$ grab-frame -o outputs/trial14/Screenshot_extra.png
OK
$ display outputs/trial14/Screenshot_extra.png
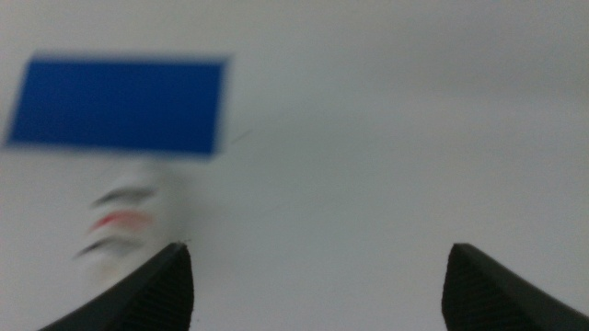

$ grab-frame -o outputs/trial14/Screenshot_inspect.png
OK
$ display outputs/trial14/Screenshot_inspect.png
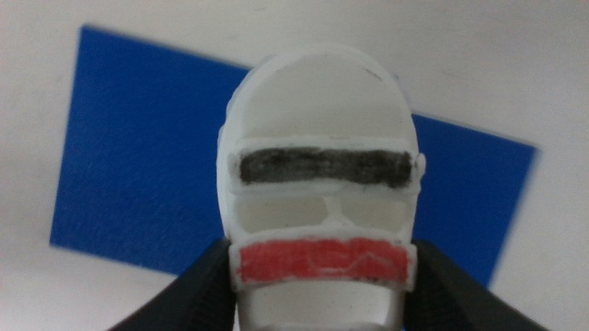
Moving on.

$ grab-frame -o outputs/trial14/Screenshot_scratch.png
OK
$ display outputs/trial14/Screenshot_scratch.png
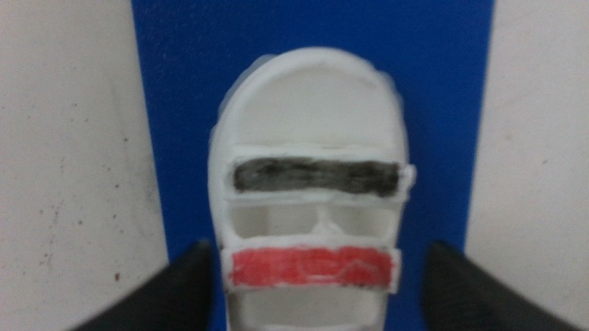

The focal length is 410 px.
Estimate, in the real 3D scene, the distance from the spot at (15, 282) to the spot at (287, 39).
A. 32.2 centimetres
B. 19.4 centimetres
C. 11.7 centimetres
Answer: C. 11.7 centimetres
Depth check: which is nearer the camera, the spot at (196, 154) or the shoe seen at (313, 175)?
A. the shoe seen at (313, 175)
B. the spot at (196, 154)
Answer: A. the shoe seen at (313, 175)
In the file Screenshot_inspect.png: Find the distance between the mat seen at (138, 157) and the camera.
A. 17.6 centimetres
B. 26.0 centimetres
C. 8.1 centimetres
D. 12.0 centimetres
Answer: A. 17.6 centimetres
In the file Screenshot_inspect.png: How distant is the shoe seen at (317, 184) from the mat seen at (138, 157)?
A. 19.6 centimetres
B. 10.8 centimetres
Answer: B. 10.8 centimetres
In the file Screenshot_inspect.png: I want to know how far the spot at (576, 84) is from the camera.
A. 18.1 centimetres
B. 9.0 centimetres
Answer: A. 18.1 centimetres
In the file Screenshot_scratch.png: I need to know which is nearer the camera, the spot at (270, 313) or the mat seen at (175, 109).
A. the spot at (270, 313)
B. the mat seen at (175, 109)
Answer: A. the spot at (270, 313)
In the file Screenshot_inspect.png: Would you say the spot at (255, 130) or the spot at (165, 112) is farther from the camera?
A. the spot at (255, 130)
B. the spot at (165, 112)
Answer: B. the spot at (165, 112)
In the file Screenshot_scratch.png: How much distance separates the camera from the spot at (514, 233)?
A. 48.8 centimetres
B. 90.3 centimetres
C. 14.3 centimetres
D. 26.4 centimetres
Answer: C. 14.3 centimetres
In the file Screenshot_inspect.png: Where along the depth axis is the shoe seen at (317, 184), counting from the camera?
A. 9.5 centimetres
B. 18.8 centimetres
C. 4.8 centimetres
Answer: A. 9.5 centimetres
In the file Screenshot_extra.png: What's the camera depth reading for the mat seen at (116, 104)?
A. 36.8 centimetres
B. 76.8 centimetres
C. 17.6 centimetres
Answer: A. 36.8 centimetres
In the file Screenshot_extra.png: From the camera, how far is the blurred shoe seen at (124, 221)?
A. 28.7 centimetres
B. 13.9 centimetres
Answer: A. 28.7 centimetres
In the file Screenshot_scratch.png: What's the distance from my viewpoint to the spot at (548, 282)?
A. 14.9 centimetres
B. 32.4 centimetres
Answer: A. 14.9 centimetres
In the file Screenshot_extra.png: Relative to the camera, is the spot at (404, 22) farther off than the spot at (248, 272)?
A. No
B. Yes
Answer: B. Yes
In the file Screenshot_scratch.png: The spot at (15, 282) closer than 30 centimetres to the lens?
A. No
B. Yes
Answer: B. Yes
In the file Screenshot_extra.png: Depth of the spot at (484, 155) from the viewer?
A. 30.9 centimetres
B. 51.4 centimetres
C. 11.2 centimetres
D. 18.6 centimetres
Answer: A. 30.9 centimetres
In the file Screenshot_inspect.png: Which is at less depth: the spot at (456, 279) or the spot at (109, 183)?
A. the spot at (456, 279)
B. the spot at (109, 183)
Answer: A. the spot at (456, 279)
